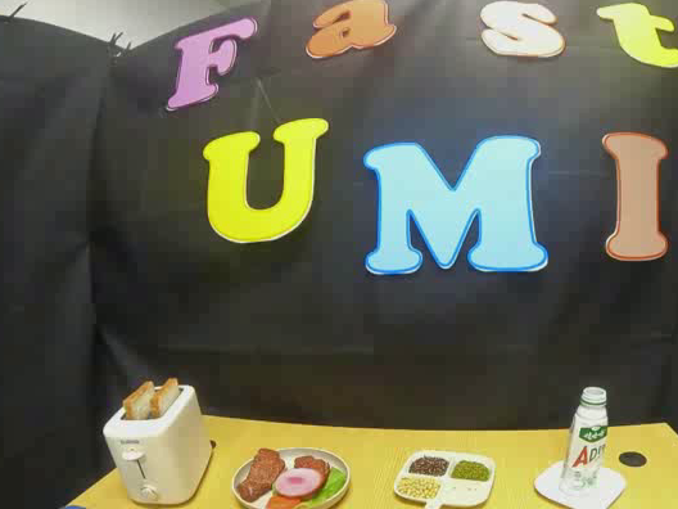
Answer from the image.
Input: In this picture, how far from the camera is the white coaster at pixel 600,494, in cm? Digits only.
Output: 44.6
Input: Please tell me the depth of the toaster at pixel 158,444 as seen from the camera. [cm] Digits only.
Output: 55.4
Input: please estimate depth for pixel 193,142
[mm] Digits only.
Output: 1035
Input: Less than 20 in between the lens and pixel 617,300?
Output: Nope.
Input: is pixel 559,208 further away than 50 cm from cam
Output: Yep.
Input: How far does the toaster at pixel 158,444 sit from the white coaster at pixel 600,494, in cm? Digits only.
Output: 70.4
